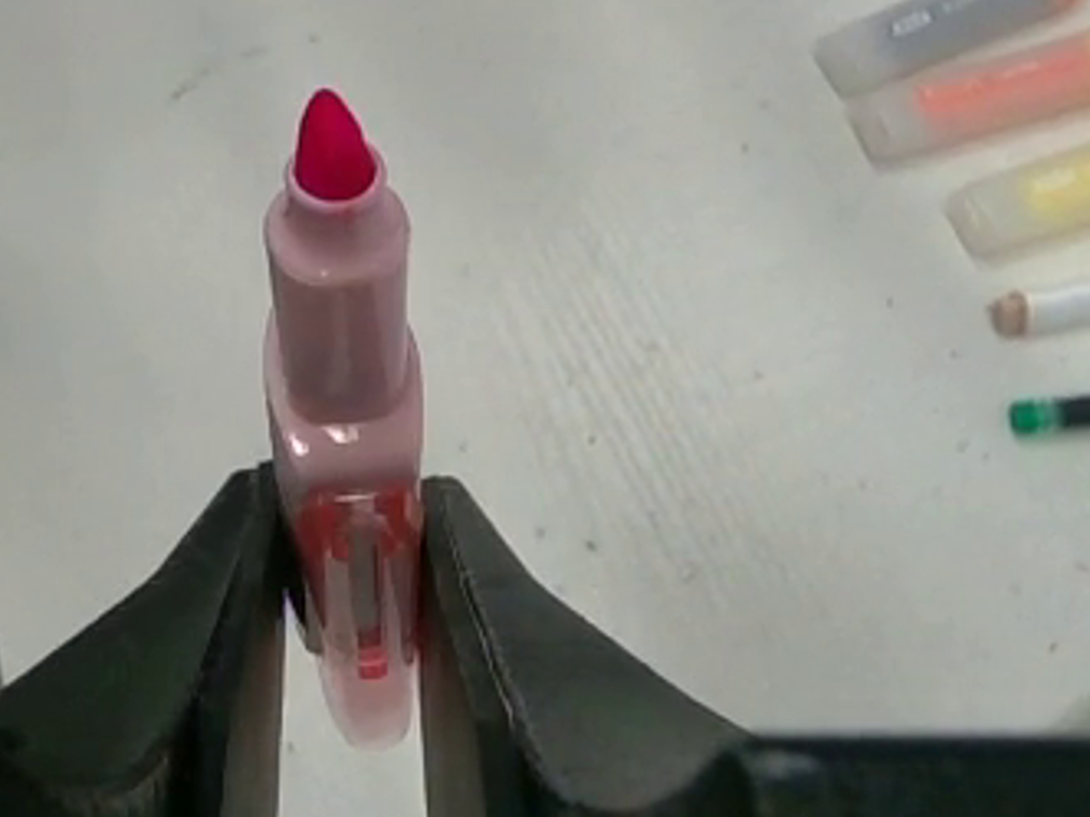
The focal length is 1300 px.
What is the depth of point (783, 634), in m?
0.363
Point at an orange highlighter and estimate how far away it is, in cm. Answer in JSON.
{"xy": [950, 106], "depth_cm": 41.0}
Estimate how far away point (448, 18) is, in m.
0.482
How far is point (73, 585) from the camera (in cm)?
41.6
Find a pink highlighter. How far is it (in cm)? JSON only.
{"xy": [339, 352], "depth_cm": 9.9}
